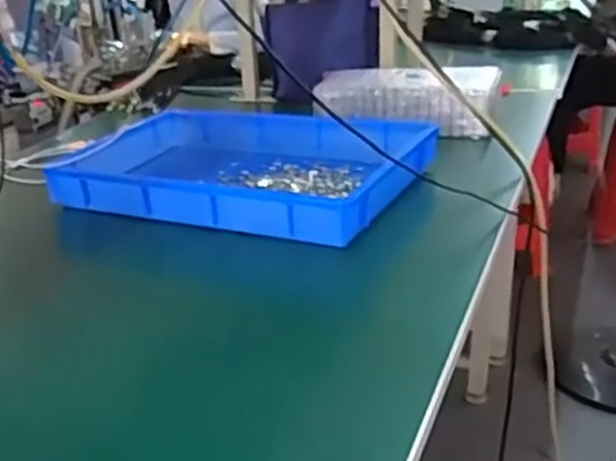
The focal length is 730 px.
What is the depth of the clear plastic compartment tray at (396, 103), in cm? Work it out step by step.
Endpoints: (313, 90), (498, 90)
Physical size ≈ 35.0 cm
Size in the image = 498 - 313 = 185 px
Depth = focal length × physical size / size in the image = 730 × 35.0 / 185 = 138.1 cm
